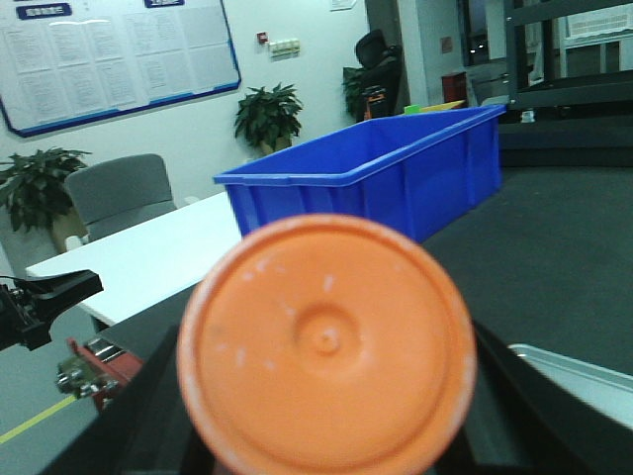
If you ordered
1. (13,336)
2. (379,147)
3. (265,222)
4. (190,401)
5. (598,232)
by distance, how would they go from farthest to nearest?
(379,147) > (265,222) > (598,232) > (13,336) > (190,401)

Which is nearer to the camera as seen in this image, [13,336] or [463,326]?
[463,326]

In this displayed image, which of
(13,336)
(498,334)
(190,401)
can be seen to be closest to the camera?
(190,401)

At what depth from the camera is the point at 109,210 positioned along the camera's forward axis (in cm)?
220.8

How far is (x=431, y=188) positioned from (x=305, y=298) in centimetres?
78.2

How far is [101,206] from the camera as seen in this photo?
2.189 m

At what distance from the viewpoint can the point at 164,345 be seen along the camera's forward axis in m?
0.103

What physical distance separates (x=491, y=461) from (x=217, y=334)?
0.048m

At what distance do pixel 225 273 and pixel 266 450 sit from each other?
1.23 inches

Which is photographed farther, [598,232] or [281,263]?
[598,232]

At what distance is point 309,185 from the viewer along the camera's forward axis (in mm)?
714

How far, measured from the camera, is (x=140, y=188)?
2.295 m

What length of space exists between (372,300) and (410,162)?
0.725 meters

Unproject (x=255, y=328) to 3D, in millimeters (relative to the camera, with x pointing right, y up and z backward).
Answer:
(-10, -19, -85)

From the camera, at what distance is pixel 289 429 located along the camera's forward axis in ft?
0.247

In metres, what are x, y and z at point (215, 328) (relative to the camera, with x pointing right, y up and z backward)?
(-0.017, -0.019, -0.084)

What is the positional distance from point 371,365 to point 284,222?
0.031m

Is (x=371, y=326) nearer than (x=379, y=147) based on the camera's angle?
Yes

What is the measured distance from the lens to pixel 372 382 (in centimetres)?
8.2

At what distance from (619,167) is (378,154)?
19.62 inches

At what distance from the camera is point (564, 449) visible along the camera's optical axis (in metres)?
0.067

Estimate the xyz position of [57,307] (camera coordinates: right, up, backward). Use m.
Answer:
(-0.272, -0.092, -0.516)

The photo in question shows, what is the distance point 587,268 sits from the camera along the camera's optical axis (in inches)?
25.09
